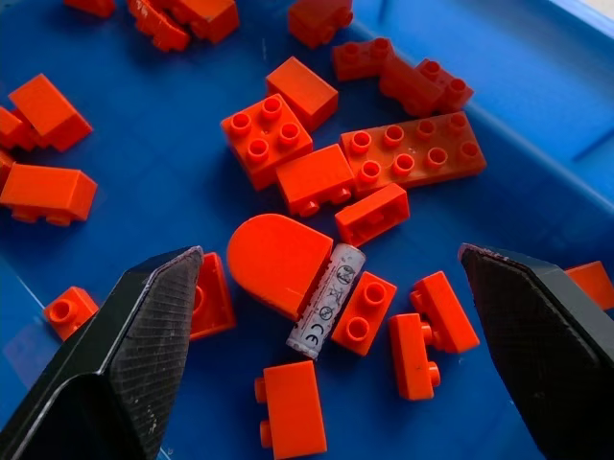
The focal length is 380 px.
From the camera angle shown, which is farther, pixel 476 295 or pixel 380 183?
pixel 380 183

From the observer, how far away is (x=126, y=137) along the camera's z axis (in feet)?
0.59

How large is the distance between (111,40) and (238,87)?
0.08 m

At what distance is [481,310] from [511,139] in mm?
115

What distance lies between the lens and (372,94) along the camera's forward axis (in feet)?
0.62

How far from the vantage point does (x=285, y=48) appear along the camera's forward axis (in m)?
0.20

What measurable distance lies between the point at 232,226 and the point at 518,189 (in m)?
0.13

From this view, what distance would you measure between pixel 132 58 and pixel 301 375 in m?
0.18

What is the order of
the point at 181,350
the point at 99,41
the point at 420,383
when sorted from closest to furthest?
the point at 181,350 < the point at 420,383 < the point at 99,41

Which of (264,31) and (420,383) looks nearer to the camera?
(420,383)

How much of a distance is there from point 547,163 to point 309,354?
13.5cm

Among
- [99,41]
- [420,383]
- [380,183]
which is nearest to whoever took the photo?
[420,383]

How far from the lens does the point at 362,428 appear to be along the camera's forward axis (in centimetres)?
13.9

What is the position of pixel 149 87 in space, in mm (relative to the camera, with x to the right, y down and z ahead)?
(-76, -71, 191)

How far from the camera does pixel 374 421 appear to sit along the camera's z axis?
5.53 inches

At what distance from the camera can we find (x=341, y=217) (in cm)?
15.5

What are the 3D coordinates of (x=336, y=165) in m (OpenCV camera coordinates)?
(0.015, -0.027, 0.161)

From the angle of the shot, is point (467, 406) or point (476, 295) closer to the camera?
point (476, 295)

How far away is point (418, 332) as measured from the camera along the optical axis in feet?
0.46

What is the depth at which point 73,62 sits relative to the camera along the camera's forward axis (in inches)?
7.73

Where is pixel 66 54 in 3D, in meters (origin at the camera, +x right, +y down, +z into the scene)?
(-0.123, -0.091, 0.198)

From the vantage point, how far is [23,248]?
16.2 centimetres

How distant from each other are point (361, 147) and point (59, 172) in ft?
0.42
